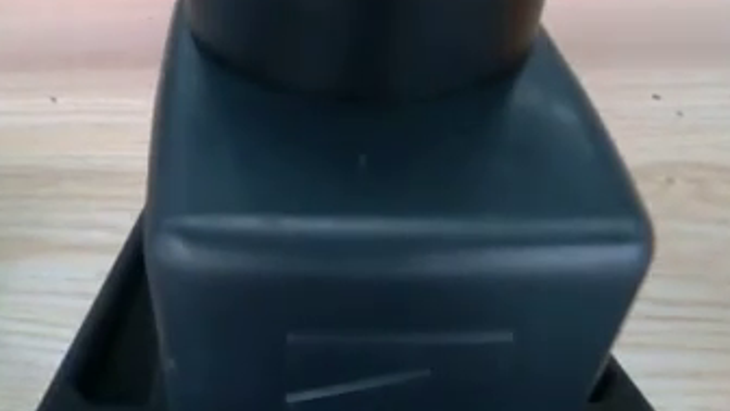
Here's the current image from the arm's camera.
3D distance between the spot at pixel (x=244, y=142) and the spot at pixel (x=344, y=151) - 0.8 centimetres
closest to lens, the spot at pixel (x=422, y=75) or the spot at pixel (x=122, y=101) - the spot at pixel (x=422, y=75)
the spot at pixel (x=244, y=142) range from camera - 5.7 centimetres
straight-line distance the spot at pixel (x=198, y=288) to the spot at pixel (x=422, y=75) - 2.7 centimetres
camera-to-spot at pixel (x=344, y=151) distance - 5.8 centimetres
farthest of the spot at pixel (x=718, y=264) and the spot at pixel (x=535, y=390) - the spot at pixel (x=718, y=264)
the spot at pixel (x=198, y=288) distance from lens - 5.1 centimetres
